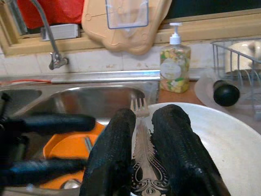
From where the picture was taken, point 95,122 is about 6 inches away.
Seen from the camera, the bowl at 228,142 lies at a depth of 8 inches.
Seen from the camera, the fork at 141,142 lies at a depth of 4 inches.
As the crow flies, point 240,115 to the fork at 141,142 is 11 inches.
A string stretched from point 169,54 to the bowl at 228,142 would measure 11 inches.
